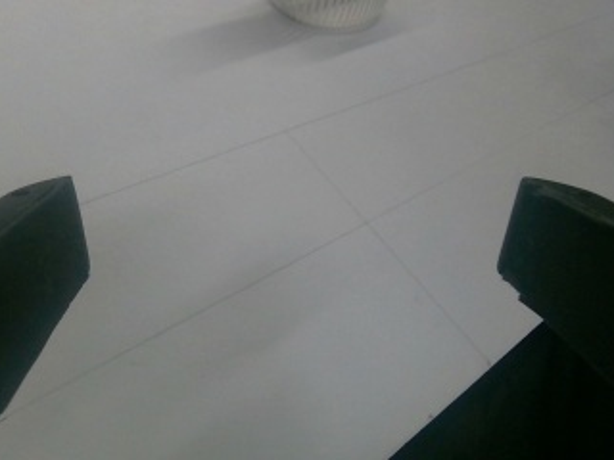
[INFO] distance between the surface at (425,89) and the surface at (265,294): 25.2 cm
[INFO] the surface at (154,311) camera distance: 20.7 cm
[INFO] camera-to-surface at (607,154) distance: 38.4 cm
